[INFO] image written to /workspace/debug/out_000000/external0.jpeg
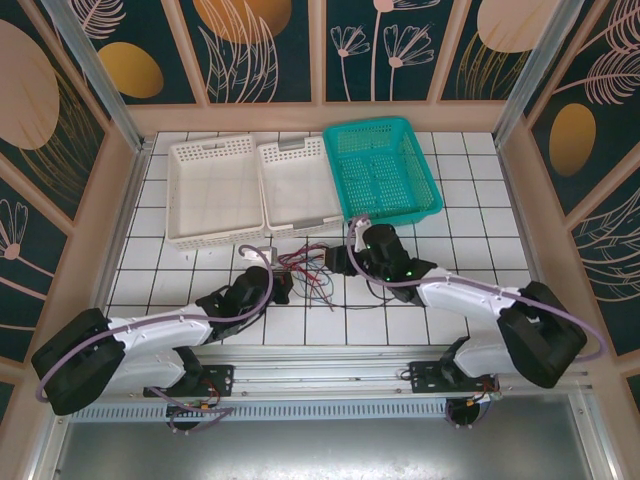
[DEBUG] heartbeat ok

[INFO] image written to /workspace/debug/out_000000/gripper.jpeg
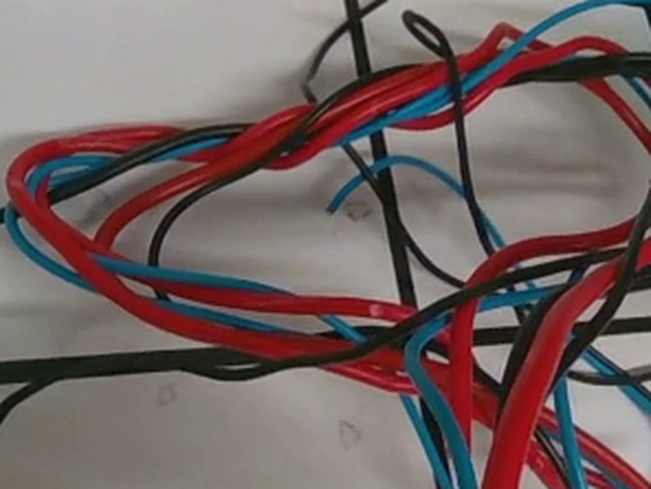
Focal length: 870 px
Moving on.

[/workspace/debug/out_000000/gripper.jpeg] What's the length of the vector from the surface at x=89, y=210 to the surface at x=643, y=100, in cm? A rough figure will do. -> 15 centimeters.
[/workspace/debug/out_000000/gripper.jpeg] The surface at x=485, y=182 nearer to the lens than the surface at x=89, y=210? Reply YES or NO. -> NO.
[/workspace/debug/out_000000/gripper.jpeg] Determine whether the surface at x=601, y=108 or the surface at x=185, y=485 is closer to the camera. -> The surface at x=185, y=485.
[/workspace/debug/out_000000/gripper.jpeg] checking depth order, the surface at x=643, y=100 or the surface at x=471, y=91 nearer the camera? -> The surface at x=471, y=91.
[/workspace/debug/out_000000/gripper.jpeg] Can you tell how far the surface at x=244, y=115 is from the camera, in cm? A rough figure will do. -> 19 centimeters.
